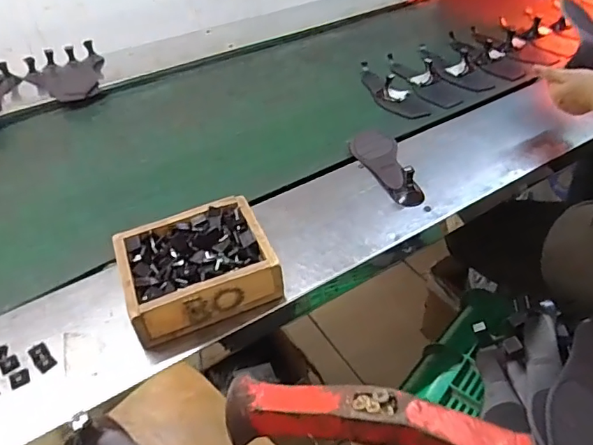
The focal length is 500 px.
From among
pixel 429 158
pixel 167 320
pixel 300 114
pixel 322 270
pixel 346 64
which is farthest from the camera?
pixel 346 64

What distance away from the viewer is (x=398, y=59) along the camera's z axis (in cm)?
118.4

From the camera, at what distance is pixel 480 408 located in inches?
29.38

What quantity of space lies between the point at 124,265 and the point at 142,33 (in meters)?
1.687

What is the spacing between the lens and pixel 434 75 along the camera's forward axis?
3.585ft

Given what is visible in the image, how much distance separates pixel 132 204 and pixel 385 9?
1021 mm

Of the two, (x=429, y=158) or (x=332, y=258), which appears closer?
(x=332, y=258)

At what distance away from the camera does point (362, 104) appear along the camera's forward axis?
1.037 metres

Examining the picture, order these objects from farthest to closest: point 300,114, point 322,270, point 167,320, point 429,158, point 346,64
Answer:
1. point 346,64
2. point 300,114
3. point 429,158
4. point 322,270
5. point 167,320

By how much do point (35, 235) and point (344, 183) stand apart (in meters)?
0.488

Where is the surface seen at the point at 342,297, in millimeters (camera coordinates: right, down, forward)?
(163, 258, 1759)

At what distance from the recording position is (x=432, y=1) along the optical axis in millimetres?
1481

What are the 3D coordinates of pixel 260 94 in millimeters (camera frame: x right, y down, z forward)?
(-76, -278, 1075)

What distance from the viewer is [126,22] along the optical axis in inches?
78.45

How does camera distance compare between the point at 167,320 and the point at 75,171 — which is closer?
the point at 167,320

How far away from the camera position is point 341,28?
1397mm

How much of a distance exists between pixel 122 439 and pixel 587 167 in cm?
114.2

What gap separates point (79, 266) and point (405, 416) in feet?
1.989

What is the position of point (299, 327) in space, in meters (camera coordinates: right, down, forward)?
(0.012, 0.329, 1.611)

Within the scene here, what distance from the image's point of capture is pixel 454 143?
0.893 meters

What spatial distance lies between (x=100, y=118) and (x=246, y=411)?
94.4 centimetres

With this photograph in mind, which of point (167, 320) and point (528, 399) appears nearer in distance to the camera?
point (167, 320)

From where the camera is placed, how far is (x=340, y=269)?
2.219ft
